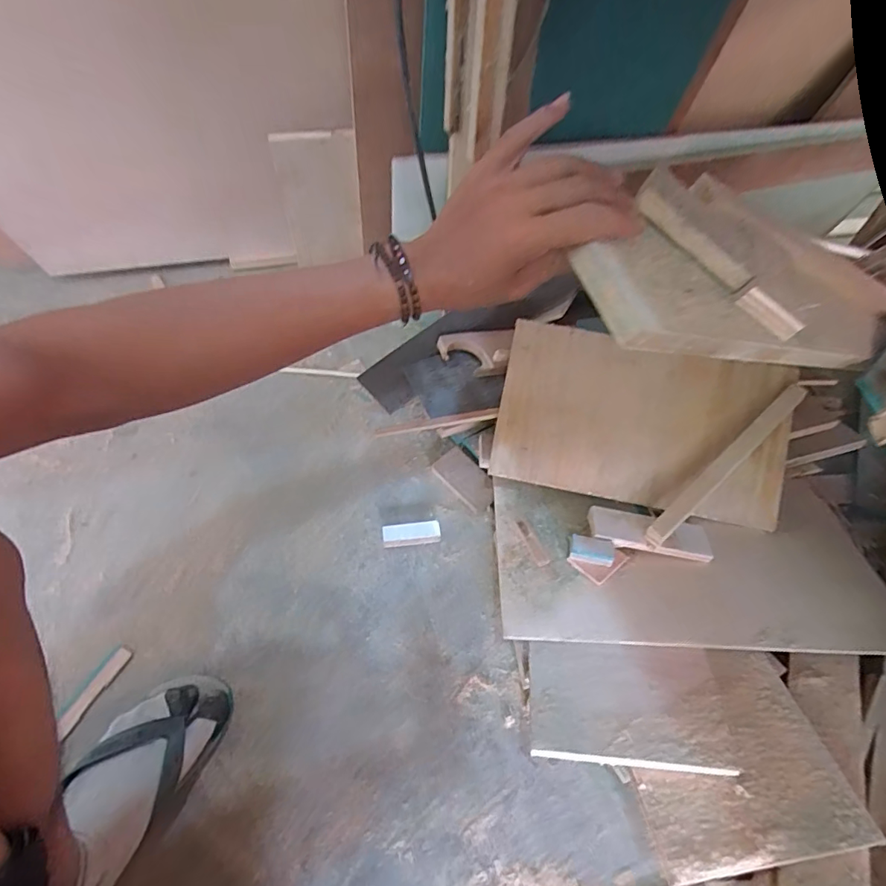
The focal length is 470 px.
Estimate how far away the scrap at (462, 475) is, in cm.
72.9
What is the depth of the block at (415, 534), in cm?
67.4
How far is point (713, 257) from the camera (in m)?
0.33
